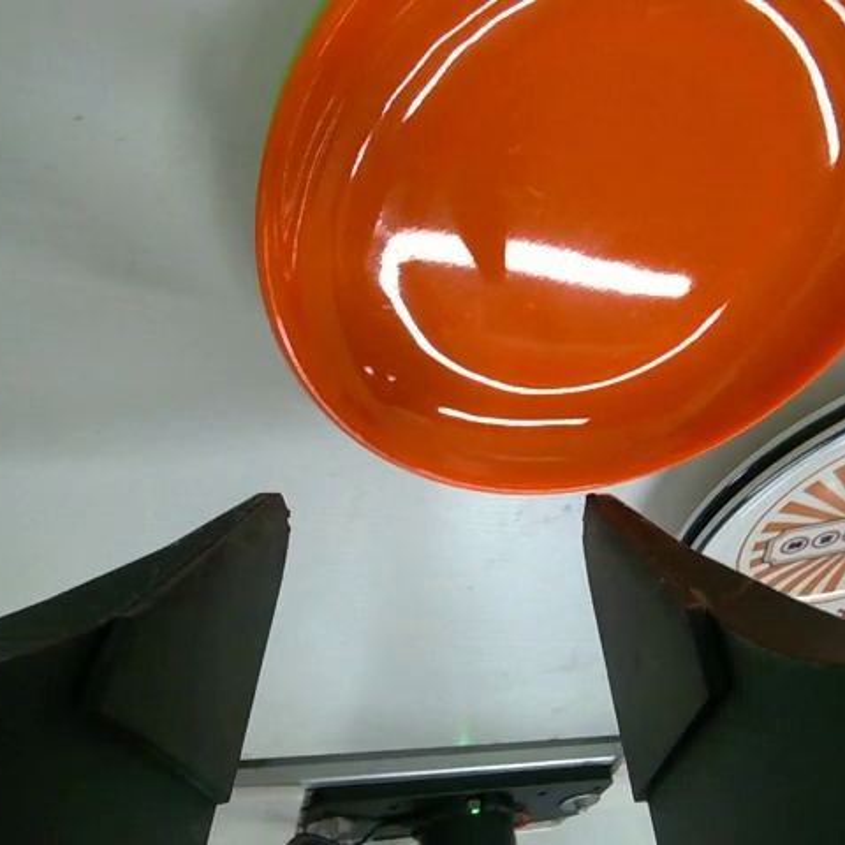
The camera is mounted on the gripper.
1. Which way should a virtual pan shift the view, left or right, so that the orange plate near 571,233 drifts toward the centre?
right
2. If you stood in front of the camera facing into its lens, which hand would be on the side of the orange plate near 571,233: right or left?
left
